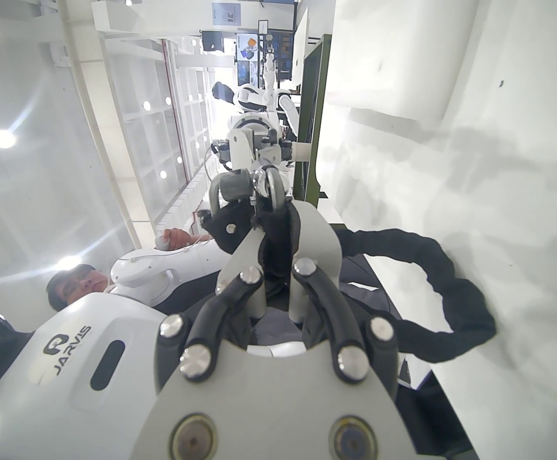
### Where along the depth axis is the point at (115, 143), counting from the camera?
roughly 387.2 cm

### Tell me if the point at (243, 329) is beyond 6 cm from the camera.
yes

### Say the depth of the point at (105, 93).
roughly 348.9 cm

